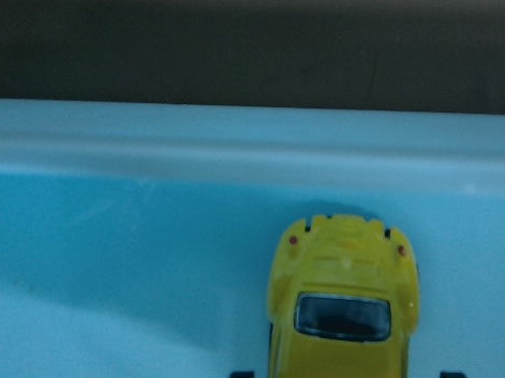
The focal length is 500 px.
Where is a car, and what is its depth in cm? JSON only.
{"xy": [342, 284], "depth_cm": 13.9}
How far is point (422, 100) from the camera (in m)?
0.162
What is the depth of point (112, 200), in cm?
17.5
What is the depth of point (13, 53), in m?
0.172
